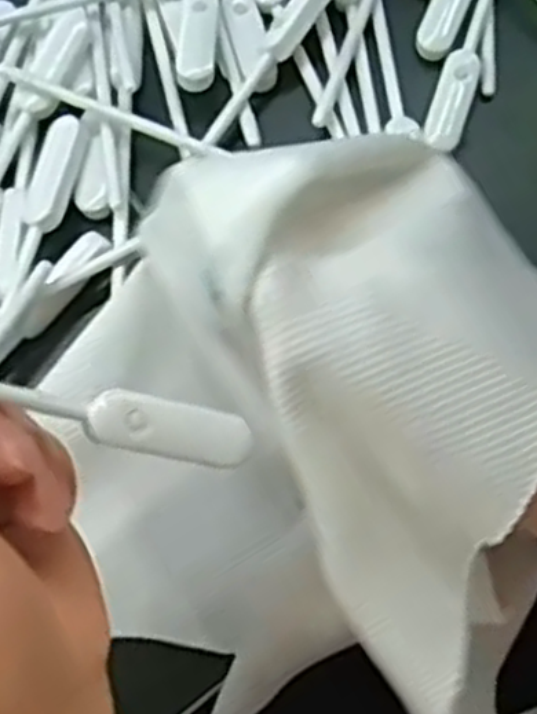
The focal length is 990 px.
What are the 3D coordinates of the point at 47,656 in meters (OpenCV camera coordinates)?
(-0.050, 0.069, 0.242)

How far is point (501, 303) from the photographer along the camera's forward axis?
0.927 feet

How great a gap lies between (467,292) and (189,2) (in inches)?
6.98

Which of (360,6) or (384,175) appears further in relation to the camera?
(360,6)

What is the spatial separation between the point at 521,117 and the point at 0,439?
0.239 metres

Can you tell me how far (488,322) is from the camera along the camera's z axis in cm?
27.6

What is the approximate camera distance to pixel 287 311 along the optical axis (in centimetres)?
25.6

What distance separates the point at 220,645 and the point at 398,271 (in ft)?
0.453

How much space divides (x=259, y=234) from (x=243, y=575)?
0.135 metres

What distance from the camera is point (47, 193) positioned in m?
0.366

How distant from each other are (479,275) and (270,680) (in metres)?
0.148

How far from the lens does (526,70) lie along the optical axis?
0.375 m

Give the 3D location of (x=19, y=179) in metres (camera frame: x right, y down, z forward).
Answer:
(-0.092, -0.067, 0.375)

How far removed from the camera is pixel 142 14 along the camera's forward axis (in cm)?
38.8

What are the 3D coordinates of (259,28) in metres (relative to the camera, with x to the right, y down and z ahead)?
(-0.003, -0.131, 0.384)

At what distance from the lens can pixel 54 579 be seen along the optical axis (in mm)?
259

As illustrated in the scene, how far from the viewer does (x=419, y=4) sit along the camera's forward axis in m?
0.384

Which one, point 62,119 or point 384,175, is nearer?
point 384,175

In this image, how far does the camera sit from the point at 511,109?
0.376 m

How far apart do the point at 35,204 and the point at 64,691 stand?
184mm

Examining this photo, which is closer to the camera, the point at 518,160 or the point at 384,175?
the point at 384,175
